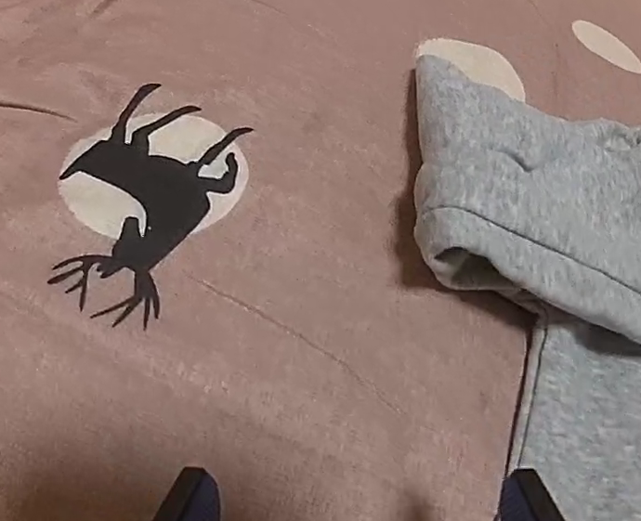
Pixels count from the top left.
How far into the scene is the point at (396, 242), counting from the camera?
About 20.5 centimetres from the camera.

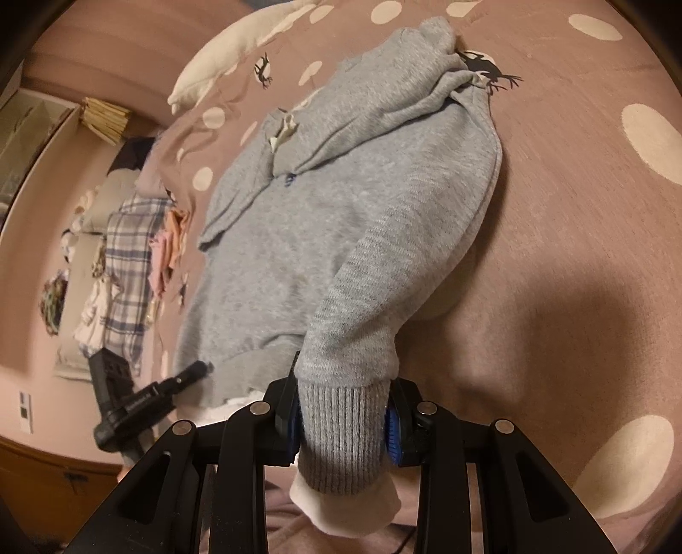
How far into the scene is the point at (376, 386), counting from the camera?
About 8.5 centimetres from the camera.

